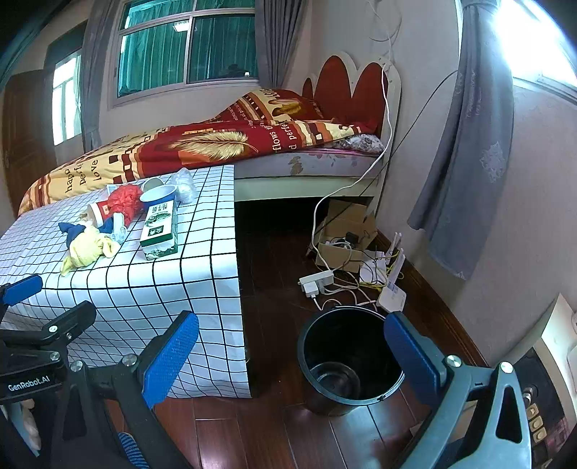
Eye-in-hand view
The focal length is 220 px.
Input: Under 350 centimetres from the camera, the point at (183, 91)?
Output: Yes.
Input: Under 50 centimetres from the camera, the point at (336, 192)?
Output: No.
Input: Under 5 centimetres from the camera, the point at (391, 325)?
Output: No.
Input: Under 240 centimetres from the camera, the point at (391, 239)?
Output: Yes.
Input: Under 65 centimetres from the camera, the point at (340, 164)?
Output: No.
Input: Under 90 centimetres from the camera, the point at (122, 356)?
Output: Yes.
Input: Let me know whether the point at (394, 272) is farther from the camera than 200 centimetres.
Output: No.
